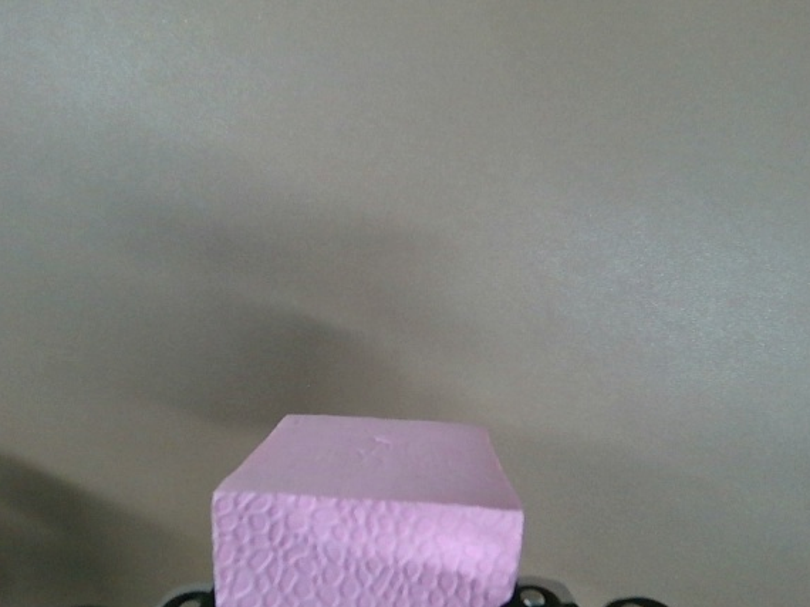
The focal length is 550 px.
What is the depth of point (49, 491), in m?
0.32
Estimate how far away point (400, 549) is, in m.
0.10
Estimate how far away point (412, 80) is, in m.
0.27
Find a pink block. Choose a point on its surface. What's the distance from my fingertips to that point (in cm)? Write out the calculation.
Where the fingertips would meet: pixel (374, 543), depth ≈ 16.4 cm
Pink block: pixel (368, 533), depth ≈ 10.4 cm
Forward = object depth - fingertip depth = 10.4 - 16.4 = -6.0 cm
Right of the fingertips ≈ 0.3 cm
Down from the fingertips ≈ -2.4 cm
Distance = √(forward² + right² + down²) = √((-6.0)² + 0.3² + (-2.4)²) = 6.5 cm
